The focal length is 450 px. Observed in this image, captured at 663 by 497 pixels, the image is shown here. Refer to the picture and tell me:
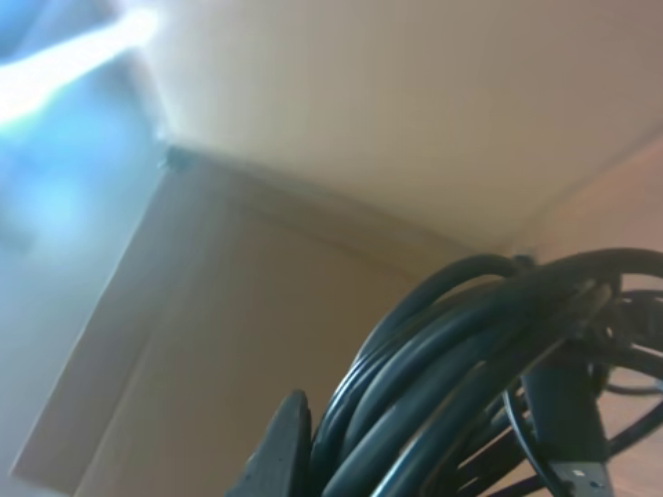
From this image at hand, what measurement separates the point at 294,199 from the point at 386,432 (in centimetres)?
97.5

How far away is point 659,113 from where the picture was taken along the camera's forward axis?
492 millimetres

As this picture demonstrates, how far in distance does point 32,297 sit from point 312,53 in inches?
35.17

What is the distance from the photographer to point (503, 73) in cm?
52.1

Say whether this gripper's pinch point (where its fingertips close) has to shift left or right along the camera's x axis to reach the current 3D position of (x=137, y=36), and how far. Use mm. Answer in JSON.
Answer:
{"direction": "left", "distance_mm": 323}

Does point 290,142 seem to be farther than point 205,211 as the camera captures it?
No

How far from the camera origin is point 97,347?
92.3cm

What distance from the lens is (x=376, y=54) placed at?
1.872ft

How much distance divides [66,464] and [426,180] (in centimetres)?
88.3

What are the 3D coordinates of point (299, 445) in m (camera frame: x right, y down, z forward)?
(-0.005, 0.030, 0.069)

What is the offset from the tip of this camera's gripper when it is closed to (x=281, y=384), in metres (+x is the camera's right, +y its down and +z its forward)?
(-0.102, 0.242, 0.814)

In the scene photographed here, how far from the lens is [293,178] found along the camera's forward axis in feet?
3.36

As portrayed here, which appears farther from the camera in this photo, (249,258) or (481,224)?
(249,258)

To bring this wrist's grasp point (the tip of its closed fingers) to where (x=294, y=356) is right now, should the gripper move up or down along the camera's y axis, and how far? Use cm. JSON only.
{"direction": "down", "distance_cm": 18.9}

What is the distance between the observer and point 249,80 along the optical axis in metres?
0.73

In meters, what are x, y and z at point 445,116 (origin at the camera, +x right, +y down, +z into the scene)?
(0.161, -0.186, 0.632)

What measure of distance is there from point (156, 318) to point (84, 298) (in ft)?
0.79

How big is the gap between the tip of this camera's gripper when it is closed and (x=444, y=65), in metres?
0.54

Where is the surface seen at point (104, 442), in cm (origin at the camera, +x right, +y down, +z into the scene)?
(-45.0, 38.5, 87.9)

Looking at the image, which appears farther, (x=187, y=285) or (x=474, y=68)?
(x=187, y=285)

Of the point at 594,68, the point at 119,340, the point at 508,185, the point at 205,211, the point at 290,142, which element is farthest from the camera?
the point at 205,211

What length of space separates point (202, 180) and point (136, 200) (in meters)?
0.20

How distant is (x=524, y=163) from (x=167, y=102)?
27.20 inches

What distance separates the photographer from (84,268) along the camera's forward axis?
3.479ft

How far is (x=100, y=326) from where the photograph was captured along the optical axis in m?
0.93

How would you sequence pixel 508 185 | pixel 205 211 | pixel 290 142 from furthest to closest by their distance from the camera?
pixel 205 211 → pixel 290 142 → pixel 508 185

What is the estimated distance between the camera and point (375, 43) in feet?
1.82
